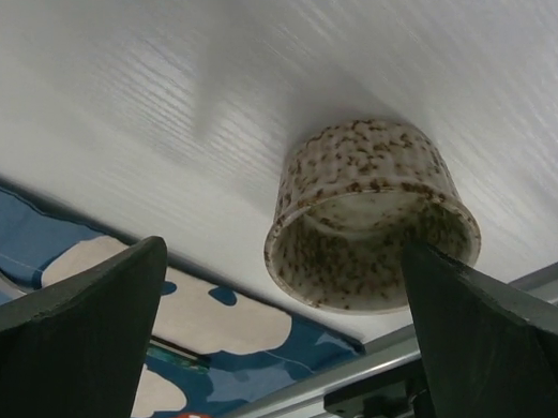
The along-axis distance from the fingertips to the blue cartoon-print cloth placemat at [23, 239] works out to 3 centimeters.
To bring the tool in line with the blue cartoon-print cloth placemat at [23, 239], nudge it left.
